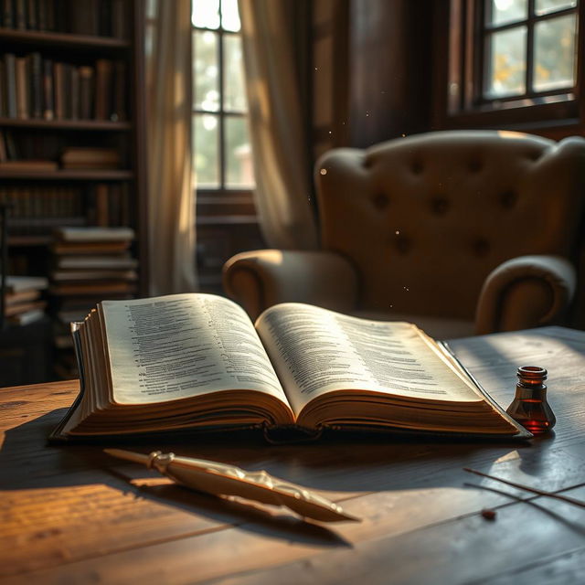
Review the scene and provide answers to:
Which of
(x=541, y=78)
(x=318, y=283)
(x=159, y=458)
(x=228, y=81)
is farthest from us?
(x=228, y=81)

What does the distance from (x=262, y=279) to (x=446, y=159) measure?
0.77 m

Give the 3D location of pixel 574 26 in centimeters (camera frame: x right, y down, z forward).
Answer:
(104, -98, 263)

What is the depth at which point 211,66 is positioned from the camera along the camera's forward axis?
3240 millimetres

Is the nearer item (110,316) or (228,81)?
(110,316)

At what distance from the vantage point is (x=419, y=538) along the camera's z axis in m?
0.56

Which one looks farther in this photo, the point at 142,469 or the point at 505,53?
the point at 505,53

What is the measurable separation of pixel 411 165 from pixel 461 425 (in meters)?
1.80

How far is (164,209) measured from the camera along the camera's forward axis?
305 cm

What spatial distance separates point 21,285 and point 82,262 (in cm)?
29

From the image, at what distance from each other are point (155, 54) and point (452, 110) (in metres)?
1.28

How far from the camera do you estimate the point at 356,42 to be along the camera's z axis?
3055 millimetres

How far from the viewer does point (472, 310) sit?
2287 mm

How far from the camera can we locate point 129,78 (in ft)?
9.20

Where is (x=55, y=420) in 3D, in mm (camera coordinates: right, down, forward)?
(-290, 156, 874)

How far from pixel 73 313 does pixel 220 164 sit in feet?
3.46

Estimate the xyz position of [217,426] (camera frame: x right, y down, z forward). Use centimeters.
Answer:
(-8, 14, 77)

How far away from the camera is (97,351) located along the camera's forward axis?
880mm

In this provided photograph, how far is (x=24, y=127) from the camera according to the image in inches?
113

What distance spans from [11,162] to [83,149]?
0.90ft

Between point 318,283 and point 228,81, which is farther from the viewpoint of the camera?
point 228,81

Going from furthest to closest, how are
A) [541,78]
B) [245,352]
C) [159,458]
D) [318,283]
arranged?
[541,78] → [318,283] → [245,352] → [159,458]

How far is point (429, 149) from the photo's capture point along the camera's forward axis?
2443mm
